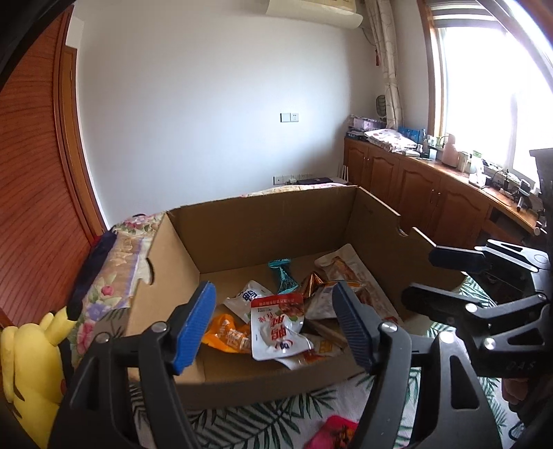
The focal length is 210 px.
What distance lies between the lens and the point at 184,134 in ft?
5.03

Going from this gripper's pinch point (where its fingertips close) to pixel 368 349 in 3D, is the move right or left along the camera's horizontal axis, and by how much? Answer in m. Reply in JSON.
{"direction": "right", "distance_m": 0.034}

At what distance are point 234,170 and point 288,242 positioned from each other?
5.350 feet

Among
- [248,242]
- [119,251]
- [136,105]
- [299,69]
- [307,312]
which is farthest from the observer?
[299,69]

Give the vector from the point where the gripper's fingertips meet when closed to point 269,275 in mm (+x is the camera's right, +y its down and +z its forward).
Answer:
(-8, 39, 203)

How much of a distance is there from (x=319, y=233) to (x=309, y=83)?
1808 mm

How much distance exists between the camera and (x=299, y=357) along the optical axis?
203 millimetres

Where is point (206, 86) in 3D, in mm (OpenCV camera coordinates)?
(-548, -1151, 1372)

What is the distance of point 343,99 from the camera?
1720mm

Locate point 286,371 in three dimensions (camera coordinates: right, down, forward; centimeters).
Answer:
(0.7, 8.0, 10.0)

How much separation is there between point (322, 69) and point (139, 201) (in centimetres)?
209.6

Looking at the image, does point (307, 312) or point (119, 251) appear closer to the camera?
point (307, 312)

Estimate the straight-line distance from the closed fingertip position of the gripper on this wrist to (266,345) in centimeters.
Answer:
11.6

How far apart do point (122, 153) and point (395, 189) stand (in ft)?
7.52

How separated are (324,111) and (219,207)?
1.89 metres

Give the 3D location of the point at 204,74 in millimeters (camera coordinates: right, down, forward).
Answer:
(-565, -1247, 1307)

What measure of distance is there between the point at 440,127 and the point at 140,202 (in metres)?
2.77

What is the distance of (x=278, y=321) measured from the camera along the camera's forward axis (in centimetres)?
22.8

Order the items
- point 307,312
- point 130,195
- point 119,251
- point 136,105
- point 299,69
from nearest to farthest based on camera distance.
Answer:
1. point 307,312
2. point 119,251
3. point 136,105
4. point 299,69
5. point 130,195

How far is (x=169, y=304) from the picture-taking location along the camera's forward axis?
0.20 m

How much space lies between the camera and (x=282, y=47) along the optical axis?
133.1 centimetres

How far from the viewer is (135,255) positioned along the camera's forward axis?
2.391 feet

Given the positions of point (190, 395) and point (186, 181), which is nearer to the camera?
point (190, 395)

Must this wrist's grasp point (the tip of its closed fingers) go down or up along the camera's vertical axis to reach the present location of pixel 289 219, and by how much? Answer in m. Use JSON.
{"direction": "up", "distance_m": 0.050}

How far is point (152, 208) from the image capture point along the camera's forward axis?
176.1 cm

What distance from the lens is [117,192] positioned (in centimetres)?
156.4
